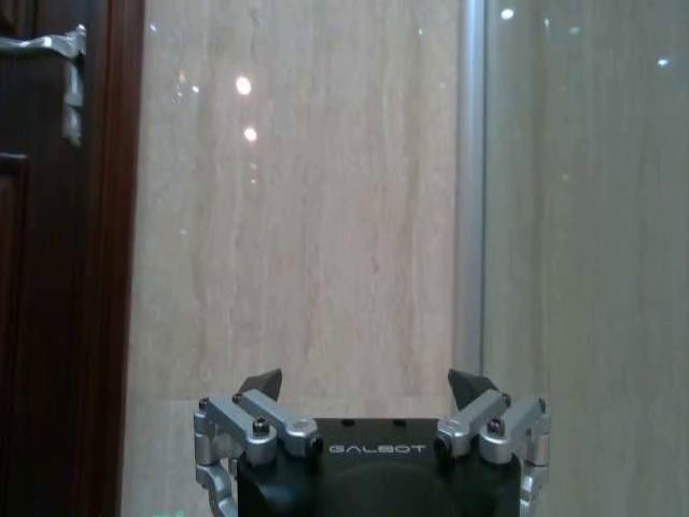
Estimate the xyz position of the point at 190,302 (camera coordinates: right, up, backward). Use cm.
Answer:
(-22.7, -4.3, -50.0)

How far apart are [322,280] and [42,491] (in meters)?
0.494

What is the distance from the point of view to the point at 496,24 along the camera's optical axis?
609mm

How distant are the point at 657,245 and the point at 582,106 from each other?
280mm

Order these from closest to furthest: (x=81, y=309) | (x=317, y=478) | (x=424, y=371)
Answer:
1. (x=317, y=478)
2. (x=81, y=309)
3. (x=424, y=371)

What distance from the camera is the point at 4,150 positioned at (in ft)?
1.749

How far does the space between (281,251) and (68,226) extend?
34.4cm

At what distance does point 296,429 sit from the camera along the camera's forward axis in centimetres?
12.7

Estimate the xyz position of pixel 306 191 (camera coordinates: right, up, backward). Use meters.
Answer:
(-0.065, 0.084, -0.546)

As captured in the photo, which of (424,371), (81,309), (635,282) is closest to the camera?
(81,309)

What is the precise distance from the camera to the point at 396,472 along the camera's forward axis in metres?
0.116

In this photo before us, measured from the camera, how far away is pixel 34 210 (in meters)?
0.539

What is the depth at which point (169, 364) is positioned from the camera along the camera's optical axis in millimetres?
490

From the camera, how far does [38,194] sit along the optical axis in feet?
1.774

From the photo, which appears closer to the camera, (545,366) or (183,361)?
(183,361)

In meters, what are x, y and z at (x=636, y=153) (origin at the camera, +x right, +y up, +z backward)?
(0.601, 0.170, -0.722)

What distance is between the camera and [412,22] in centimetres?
60.2

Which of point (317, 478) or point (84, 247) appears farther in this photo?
point (84, 247)

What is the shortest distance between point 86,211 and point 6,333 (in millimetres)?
224

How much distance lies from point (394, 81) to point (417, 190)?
14.3 centimetres

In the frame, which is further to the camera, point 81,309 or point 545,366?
point 545,366

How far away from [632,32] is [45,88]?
1096mm

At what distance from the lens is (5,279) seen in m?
0.529
